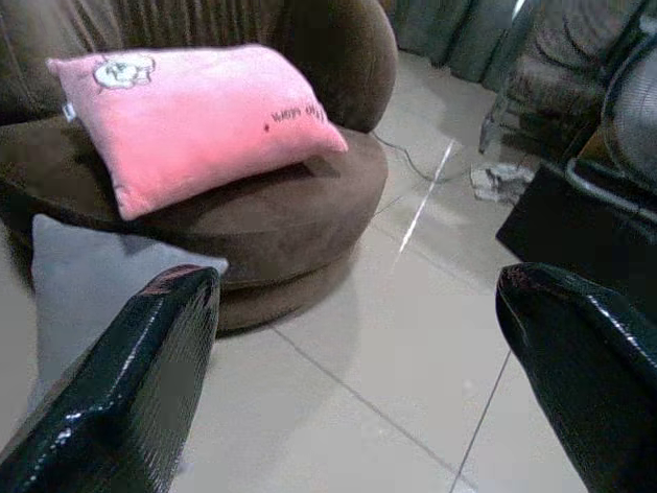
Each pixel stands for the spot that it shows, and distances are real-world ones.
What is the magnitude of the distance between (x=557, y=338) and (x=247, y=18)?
1076 mm

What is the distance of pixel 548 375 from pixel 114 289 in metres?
0.609

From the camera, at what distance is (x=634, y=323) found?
2.64 inches

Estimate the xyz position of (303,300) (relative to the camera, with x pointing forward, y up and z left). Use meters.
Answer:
(0.972, -0.124, 0.057)

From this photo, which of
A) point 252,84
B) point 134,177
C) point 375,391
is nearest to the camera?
point 134,177

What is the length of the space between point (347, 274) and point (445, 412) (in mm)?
428

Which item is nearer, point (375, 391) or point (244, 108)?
point (244, 108)

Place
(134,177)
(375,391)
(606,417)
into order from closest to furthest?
(606,417) → (134,177) → (375,391)

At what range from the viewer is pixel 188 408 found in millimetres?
86

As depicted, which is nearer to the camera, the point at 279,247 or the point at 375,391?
the point at 279,247

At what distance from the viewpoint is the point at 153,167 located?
0.559m

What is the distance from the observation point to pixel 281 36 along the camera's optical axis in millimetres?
1001

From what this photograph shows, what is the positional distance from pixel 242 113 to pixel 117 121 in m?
0.173

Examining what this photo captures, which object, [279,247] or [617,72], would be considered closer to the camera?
[279,247]

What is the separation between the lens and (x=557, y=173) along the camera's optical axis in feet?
4.132

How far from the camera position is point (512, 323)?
0.096 m

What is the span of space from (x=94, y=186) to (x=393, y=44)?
2.301ft

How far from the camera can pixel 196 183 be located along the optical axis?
23.74 inches

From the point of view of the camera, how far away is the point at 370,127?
104.5cm

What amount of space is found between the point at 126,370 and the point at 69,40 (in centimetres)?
92.6

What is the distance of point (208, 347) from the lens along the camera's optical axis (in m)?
0.100

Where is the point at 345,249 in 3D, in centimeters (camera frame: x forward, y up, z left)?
(92.3, -0.6, -3.7)

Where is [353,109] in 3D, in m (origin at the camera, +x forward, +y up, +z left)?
(0.992, 0.324, -0.060)
